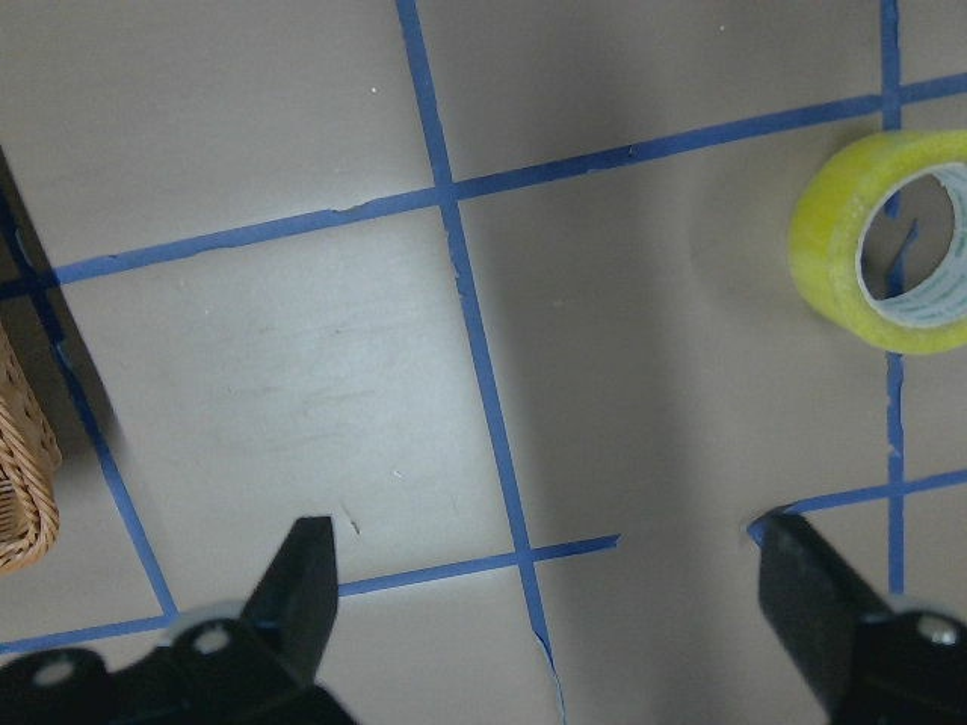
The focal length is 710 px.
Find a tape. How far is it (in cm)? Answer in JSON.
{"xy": [922, 320], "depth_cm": 35.9}
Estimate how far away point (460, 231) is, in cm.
38.5
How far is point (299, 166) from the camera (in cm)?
37.3
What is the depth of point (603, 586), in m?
0.462
